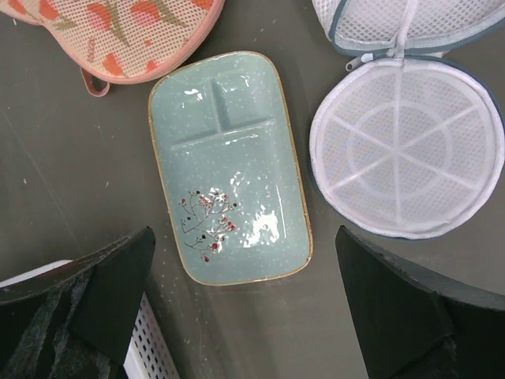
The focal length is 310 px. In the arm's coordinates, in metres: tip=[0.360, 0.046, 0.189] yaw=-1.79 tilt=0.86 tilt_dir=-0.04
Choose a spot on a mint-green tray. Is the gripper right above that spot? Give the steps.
Mint-green tray: at (237, 181)
Going straight down, the gripper lands at: (279, 207)
Error right in the picture ~ -0.044 m
Error up in the picture ~ 0.025 m
Picture right, in the arm's axes = (cos(yaw), sin(yaw)) = (cos(-1.79), sin(-1.79)) = (-0.217, -0.976)
Picture up, in the arm's axes = (-sin(yaw), cos(yaw)) = (0.976, -0.217)
Move = error right * picture right + error up * picture up = -0.044 * (-0.217, -0.976) + 0.025 * (0.976, -0.217) = (0.034, 0.038) m
Goal = tip + move = (0.360, 0.046) + (0.034, 0.038) = (0.394, 0.084) m
Length of the move = sqrt(0.034**2 + 0.038**2) = 0.051 m
Lined up (within 0.02 m)? 0.051 >= 0.02, so no
